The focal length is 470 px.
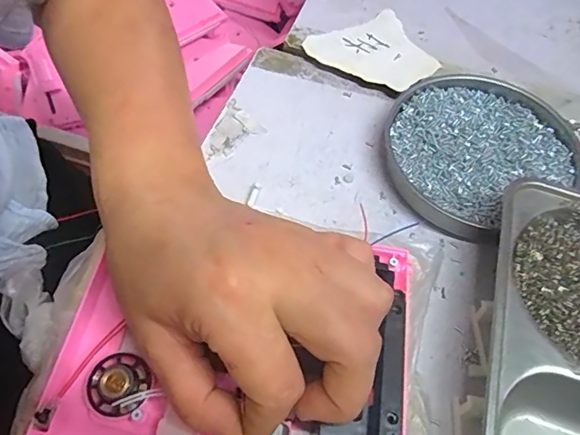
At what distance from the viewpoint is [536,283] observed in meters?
0.26

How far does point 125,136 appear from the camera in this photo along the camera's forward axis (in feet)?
0.73

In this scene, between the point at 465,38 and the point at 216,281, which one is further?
the point at 465,38

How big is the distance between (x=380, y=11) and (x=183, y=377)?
0.37 metres

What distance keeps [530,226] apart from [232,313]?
0.20m

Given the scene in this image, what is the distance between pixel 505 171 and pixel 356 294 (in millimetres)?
216

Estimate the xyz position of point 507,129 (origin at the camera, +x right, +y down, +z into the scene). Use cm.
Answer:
(16.6, -6.7, 35.3)

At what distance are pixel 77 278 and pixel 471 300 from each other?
0.756 feet

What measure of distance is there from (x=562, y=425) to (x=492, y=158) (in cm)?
18.3

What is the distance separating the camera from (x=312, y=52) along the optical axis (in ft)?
1.27

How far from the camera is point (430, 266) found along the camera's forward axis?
262 millimetres

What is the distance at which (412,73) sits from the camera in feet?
1.25

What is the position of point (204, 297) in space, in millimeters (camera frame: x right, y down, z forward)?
(-30, 28, 162)

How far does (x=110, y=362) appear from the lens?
0.22 metres

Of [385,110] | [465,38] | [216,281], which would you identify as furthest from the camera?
[465,38]

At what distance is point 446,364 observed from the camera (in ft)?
0.89

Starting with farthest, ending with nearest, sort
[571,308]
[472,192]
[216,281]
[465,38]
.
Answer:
1. [465,38]
2. [472,192]
3. [571,308]
4. [216,281]

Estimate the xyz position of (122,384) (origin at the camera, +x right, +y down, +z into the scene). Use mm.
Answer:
(-77, 77, 216)

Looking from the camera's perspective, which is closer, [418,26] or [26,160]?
[26,160]

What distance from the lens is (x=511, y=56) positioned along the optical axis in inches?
15.92

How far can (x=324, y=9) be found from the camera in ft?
1.42

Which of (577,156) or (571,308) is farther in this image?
(577,156)

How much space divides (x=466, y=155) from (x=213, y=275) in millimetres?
245
